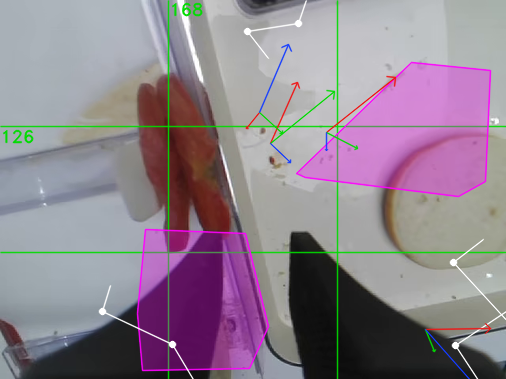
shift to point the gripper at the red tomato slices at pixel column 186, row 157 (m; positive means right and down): (-0.035, -0.004)
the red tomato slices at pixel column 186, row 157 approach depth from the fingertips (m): 0.085
